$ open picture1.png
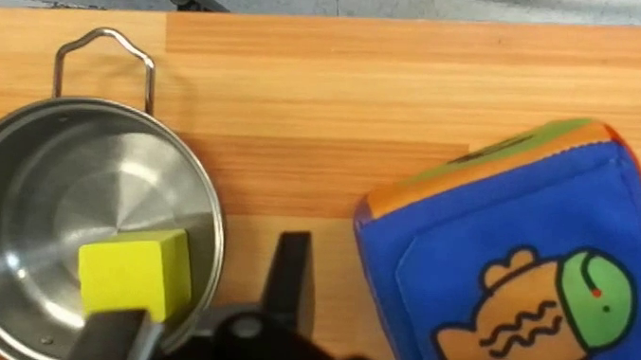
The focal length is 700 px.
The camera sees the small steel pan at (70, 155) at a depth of 28.6 cm.
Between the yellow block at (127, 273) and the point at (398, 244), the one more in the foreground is the point at (398, 244).
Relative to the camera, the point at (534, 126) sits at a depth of 26.4 cm.
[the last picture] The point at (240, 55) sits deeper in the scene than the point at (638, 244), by 9.5 cm.
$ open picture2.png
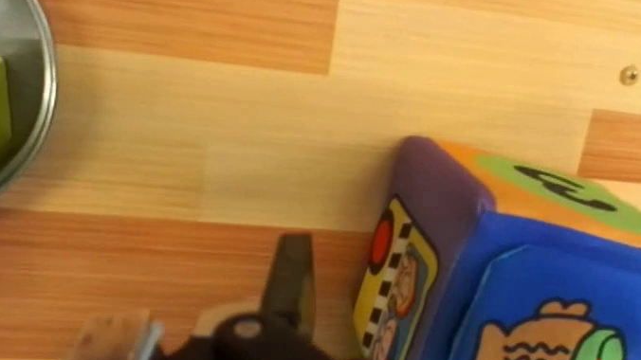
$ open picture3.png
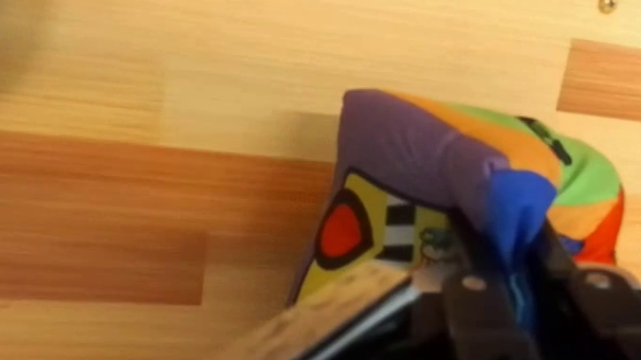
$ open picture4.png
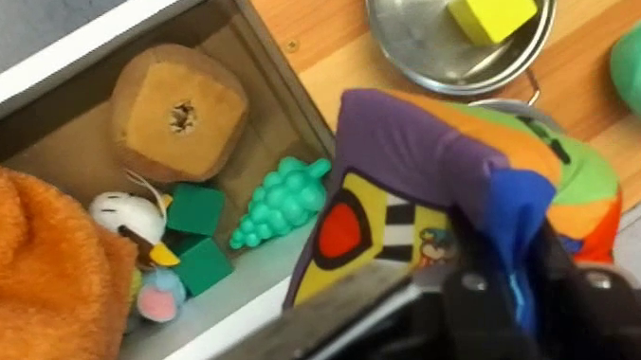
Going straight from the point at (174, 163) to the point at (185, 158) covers 0.6 cm.
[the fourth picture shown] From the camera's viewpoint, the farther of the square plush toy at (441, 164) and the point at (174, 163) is the point at (174, 163).
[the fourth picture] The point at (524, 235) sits 14.3 cm from the camera.
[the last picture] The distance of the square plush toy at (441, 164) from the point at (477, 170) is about 1.3 cm.
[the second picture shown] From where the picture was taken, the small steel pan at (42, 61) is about 24.5 cm away.
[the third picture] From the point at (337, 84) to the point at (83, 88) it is 8.8 cm.
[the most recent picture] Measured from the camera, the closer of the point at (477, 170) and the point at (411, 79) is the point at (477, 170).
